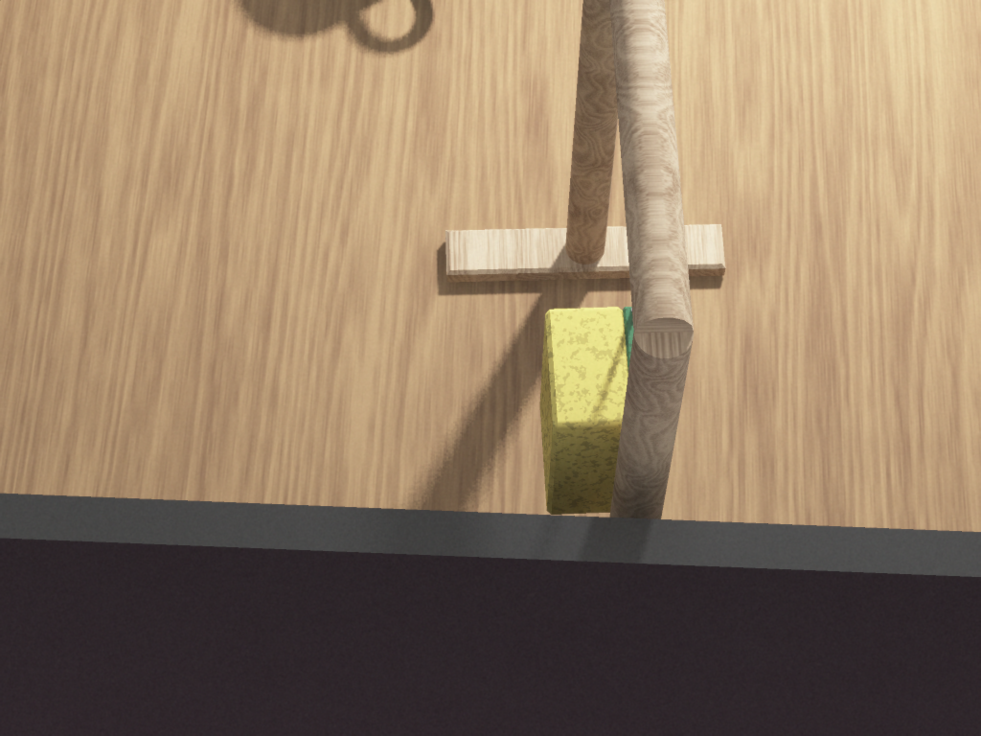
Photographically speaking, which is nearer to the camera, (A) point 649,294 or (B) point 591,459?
(A) point 649,294

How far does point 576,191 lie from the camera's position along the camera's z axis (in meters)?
1.228

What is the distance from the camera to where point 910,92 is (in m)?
1.363

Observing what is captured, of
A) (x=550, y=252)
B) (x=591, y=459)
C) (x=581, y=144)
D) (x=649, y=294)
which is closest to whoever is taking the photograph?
(x=649, y=294)

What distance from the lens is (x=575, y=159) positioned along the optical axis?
1.205 metres

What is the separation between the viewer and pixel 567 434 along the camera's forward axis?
960mm

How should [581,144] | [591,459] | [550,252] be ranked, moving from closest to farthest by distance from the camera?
[591,459], [581,144], [550,252]

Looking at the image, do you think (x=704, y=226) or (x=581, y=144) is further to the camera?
(x=704, y=226)

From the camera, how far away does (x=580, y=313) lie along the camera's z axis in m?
0.980

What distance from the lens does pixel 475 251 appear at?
4.239ft

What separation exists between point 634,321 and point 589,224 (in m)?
0.399

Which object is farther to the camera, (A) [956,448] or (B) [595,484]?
(A) [956,448]

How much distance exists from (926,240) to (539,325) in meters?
0.234

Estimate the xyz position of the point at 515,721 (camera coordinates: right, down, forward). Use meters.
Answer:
(0.012, 0.169, 1.074)

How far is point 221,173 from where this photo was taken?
1.331 m

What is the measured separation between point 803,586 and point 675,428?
0.084 metres

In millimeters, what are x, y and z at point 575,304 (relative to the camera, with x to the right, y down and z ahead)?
(49, -37, 1290)

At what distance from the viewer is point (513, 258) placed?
129.0 centimetres

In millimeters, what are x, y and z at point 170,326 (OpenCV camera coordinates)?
(-182, -24, 1280)

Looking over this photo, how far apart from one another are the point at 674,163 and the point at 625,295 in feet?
1.336

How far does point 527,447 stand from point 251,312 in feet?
0.586

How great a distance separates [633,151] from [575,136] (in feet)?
1.000

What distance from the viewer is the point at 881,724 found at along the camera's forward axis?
105.7cm
